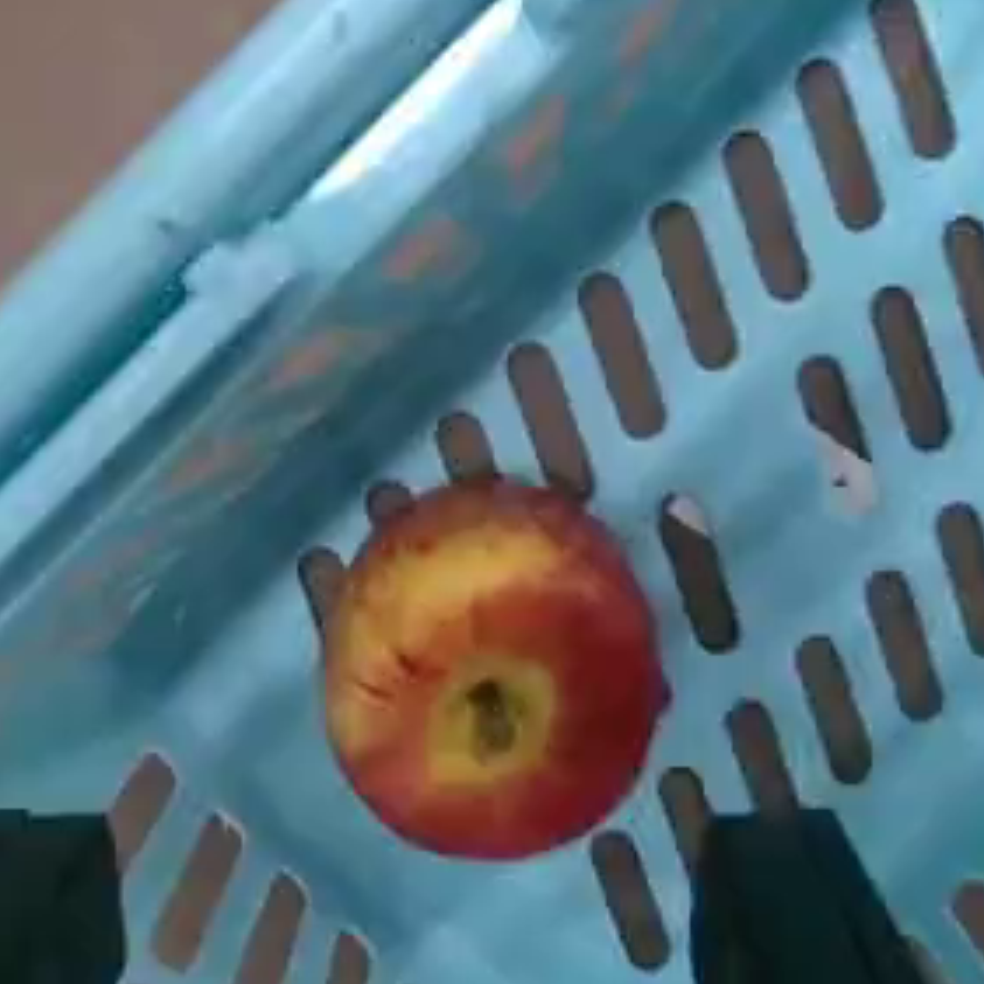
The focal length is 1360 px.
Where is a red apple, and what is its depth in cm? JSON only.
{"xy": [499, 691], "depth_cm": 24.9}
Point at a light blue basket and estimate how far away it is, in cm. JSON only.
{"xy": [964, 113], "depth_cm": 29.3}
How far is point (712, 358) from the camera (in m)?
0.299
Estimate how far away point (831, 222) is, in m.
0.296
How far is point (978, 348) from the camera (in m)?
0.300
